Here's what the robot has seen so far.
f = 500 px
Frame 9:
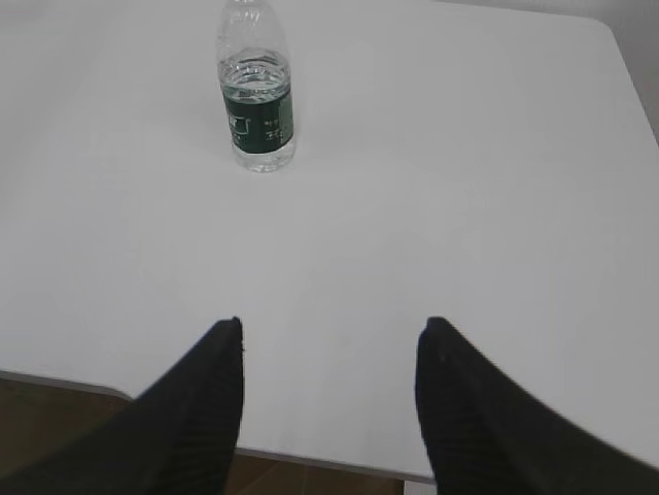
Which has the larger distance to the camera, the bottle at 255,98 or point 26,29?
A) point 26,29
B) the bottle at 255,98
A
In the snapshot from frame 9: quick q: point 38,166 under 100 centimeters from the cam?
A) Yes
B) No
A
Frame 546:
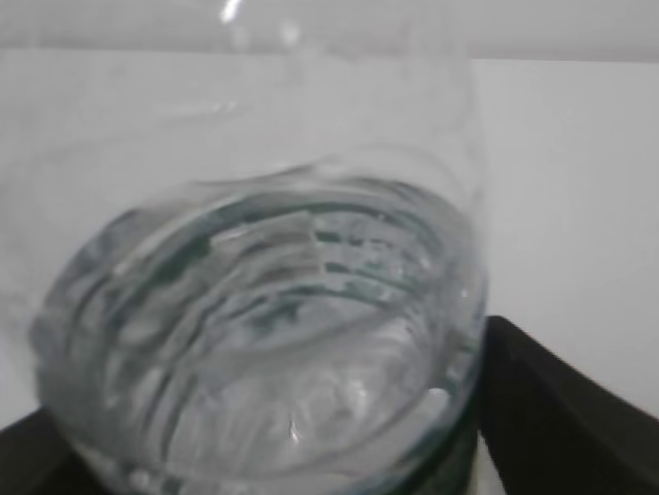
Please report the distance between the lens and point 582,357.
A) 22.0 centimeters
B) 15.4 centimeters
B
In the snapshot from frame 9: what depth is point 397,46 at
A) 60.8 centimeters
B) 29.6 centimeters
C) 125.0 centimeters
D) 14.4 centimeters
A
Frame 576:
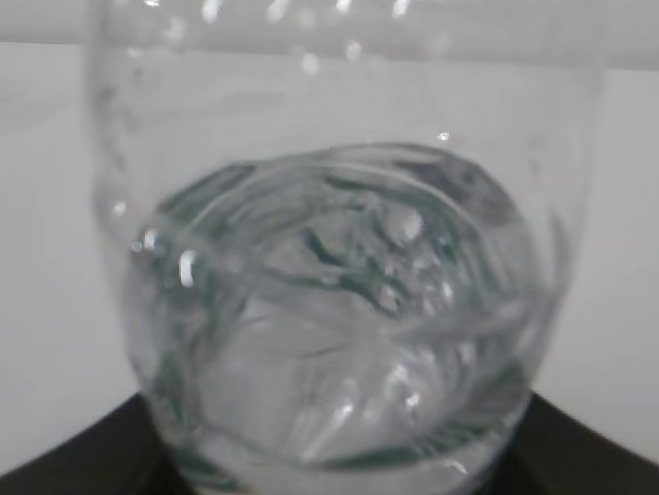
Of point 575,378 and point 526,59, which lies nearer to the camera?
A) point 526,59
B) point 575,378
B
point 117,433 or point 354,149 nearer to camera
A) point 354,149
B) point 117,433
B
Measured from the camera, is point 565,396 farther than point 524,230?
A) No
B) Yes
A
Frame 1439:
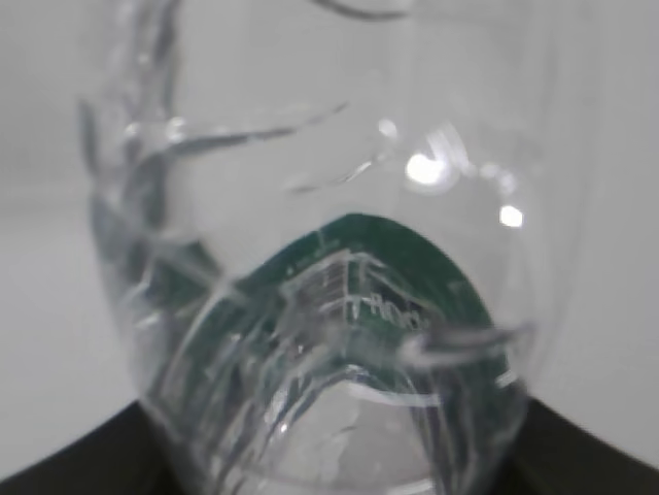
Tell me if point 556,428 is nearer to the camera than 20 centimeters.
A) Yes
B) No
A
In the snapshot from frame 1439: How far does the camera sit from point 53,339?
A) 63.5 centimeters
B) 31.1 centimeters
B
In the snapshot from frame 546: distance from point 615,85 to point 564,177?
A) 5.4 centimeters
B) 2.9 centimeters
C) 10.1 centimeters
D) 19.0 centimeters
C
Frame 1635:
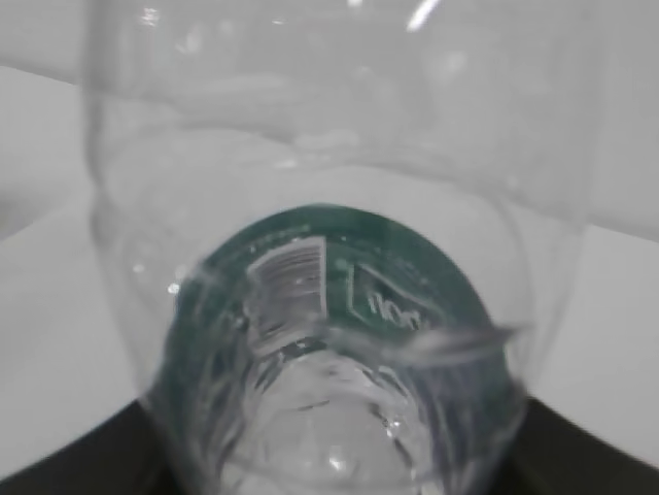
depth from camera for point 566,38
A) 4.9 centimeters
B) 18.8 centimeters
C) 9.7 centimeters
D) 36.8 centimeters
D
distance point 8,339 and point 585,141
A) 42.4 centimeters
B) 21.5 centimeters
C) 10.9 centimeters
A
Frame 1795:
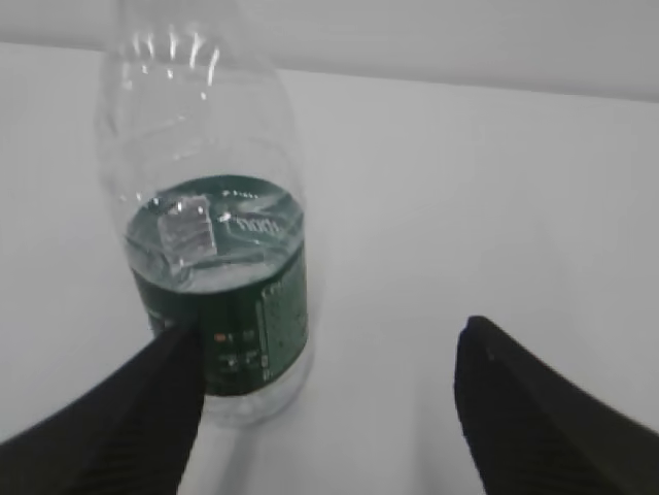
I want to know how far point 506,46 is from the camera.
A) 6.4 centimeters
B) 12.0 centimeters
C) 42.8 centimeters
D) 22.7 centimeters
C
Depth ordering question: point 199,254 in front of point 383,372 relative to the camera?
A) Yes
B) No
A
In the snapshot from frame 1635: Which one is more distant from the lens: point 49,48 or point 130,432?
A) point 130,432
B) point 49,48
B
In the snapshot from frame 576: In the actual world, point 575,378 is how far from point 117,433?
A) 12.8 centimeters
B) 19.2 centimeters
A
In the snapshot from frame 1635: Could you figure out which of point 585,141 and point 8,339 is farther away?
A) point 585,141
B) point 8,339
A
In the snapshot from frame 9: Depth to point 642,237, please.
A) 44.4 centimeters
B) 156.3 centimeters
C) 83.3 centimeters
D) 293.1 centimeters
A
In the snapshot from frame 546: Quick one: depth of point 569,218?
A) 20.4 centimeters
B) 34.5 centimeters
A
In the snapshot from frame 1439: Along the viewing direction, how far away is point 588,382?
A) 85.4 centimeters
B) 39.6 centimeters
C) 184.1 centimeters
B
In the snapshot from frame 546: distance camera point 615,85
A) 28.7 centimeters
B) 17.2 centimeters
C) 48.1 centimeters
A
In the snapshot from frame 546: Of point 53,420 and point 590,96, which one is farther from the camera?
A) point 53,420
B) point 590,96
B
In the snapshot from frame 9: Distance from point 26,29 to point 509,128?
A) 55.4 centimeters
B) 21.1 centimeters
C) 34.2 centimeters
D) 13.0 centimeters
A
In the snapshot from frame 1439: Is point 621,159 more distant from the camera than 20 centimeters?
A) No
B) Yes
B
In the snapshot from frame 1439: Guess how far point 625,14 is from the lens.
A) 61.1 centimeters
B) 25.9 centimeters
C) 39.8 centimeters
C
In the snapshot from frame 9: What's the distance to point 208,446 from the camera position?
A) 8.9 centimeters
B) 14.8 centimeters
A
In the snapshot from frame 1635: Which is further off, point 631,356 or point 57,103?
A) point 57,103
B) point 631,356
A
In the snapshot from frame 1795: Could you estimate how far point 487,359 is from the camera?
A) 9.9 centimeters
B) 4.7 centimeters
A
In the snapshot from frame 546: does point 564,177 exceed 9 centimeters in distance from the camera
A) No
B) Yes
B
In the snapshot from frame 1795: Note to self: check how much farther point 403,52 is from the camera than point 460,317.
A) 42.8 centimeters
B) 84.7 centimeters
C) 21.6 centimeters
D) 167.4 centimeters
C
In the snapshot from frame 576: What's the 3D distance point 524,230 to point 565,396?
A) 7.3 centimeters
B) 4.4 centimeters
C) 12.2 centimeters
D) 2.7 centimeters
A
